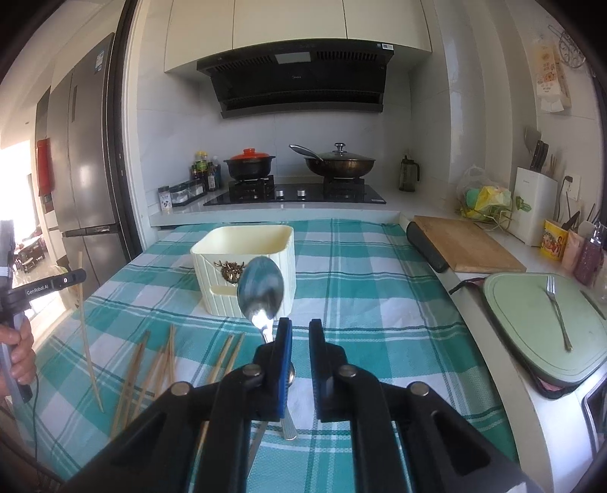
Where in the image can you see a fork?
(558, 311)

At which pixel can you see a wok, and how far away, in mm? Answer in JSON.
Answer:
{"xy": [340, 163], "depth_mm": 864}

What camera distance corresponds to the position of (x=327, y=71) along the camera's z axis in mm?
842

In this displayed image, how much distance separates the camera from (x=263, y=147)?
1.23 meters

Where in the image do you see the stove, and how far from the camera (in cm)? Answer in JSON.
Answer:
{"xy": [296, 195], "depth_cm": 92.8}

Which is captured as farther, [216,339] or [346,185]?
[346,185]

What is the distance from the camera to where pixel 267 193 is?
103.0 cm

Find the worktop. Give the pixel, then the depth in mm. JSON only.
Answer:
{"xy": [360, 266], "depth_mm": 534}

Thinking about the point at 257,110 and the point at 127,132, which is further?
the point at 257,110

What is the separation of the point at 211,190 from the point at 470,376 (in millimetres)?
1377

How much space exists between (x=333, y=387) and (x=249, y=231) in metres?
0.40

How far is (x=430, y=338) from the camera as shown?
1.039 feet

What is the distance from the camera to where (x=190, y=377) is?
27.3 centimetres

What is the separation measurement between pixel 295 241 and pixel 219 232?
0.907 feet

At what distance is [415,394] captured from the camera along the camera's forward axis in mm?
61

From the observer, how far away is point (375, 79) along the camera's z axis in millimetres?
837

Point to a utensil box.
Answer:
(242, 261)

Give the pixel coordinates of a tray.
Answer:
(531, 341)

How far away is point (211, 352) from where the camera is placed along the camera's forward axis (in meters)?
0.32

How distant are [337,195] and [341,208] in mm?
200

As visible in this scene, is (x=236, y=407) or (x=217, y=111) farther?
(x=217, y=111)

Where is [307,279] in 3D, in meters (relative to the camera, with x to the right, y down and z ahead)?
(0.017, 0.036, 0.491)

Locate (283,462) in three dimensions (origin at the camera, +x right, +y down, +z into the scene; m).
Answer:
(-0.017, 0.208, 0.175)
